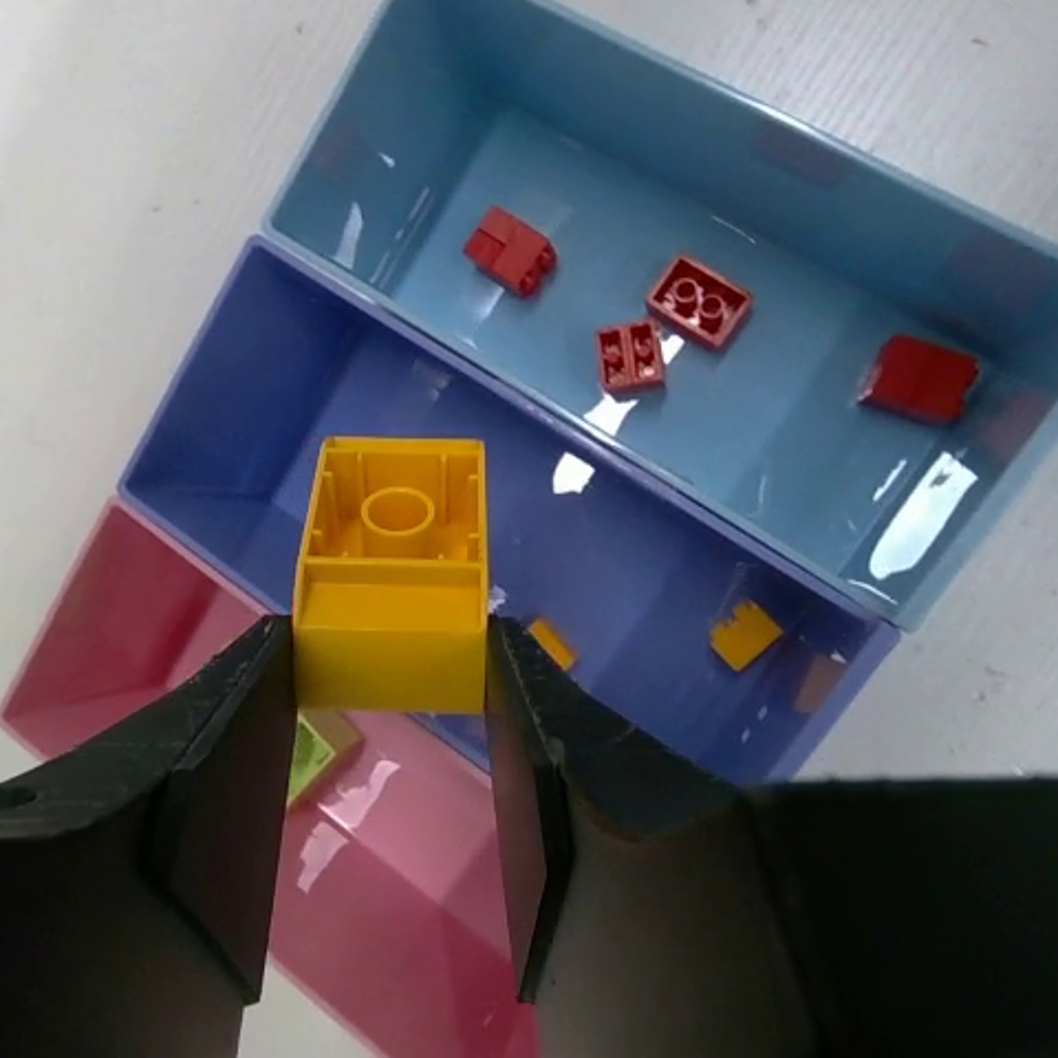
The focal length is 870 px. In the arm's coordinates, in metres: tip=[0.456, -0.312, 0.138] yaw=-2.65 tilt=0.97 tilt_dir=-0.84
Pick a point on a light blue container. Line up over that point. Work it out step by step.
Light blue container: at (944, 232)
Spot straight below the gripper: (387, 635)
Gap right in the image ≈ 0.098 m
Gap up in the image ≈ 0.078 m
Image right, in the arm's axes = (cos(yaw), sin(yaw)) = (cos(-2.65), sin(-2.65)) = (-0.882, -0.472)
Image up, in the arm's axes = (-sin(yaw), cos(yaw)) = (0.472, -0.882)
Move = gap right × image right + gap up × image up = 0.098 × (-0.882, -0.472) + 0.078 × (0.472, -0.882) = (-0.050, -0.115) m
Target = tip + move = (0.456, -0.312) + (-0.050, -0.115) = (0.406, -0.427) m
Distance to move = √((-0.050)² + (-0.115)²) = 0.125 m
Lined up already (within 0.02 m)? 0.125 ≥ 0.02, so no
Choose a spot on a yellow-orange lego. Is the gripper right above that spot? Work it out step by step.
Yellow-orange lego: at (395, 574)
Spot straight below the gripper: (387, 635)
Gap right in the image ≈ 0.003 m
Gap up in the image ≈ 0.011 m
Image right, in the arm's axes = (cos(yaw), sin(yaw)) = (cos(-2.65), sin(-2.65)) = (-0.882, -0.472)
Image up, in the arm's axes = (-sin(yaw), cos(yaw)) = (0.472, -0.882)
Move = gap right × image right + gap up × image up = 0.003 × (-0.882, -0.472) + 0.011 × (0.472, -0.882) = (0.003, -0.011) m
Target = tip + move = (0.456, -0.312) + (0.003, -0.011) = (0.459, -0.323) m
Distance to move = √(0.003² + (-0.011)²) = 0.011 m
Lined up (within 0.02 m)? 0.011 < 0.02, so yes
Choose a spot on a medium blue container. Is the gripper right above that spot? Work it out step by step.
Medium blue container: at (287, 378)
Spot straight below the gripper: (387, 635)
Gap right in the image ≈ -0.064 m
Gap up in the image ≈ 0.068 m
Image right, in the arm's axes = (cos(yaw), sin(yaw)) = (cos(-2.65), sin(-2.65)) = (-0.882, -0.472)
Image up, in the arm's axes = (-sin(yaw), cos(yaw)) = (0.472, -0.882)
Move = gap right × image right + gap up × image up = -0.064 × (-0.882, -0.472) + 0.068 × (0.472, -0.882) = (0.089, -0.030) m
Target = tip + move = (0.456, -0.312) + (0.089, -0.030) = (0.545, -0.342) m
Distance to move = √(0.089² + (-0.030)²) = 0.094 m
Lined up (within 0.02 m)? 0.094 ≥ 0.02, so no
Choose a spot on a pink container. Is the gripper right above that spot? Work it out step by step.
Pink container: at (95, 651)
Spot straight below the gripper: (387, 635)
Gap right in the image ≈ -0.117 m
Gap up in the image ≈ -0.011 m
Image right, in the arm's axes = (cos(yaw), sin(yaw)) = (cos(-2.65), sin(-2.65)) = (-0.882, -0.472)
Image up, in the arm's axes = (-sin(yaw), cos(yaw)) = (0.472, -0.882)
Move = gap right × image right + gap up × image up = -0.117 × (-0.882, -0.472) + (-0.011) × (0.472, -0.882) = (0.098, 0.065) m
Target = tip + move = (0.456, -0.312) + (0.098, 0.065) = (0.554, -0.247) m
Distance to move = √(0.098² + 0.065²) = 0.118 m
Lined up (within 0.02 m)? 0.118 ≥ 0.02, so no
